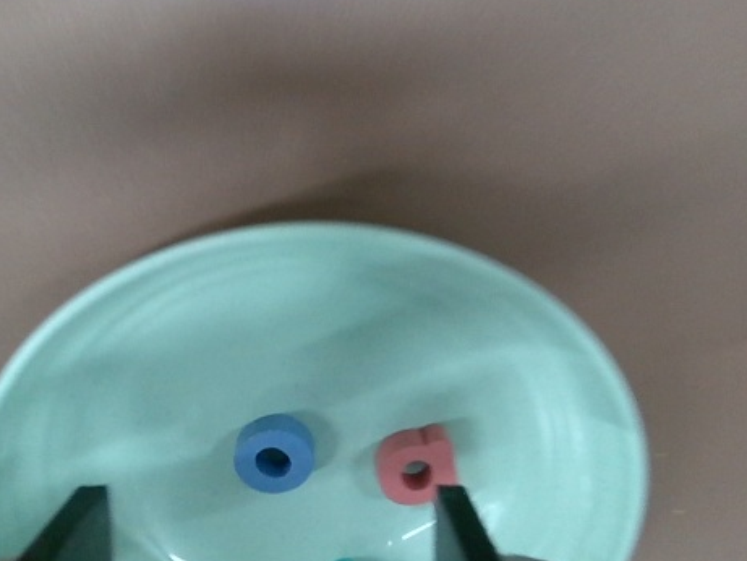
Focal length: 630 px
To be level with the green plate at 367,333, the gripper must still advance 16mm.
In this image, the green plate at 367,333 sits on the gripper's right.
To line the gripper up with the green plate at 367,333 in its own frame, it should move 25mm to the right and 43mm up.
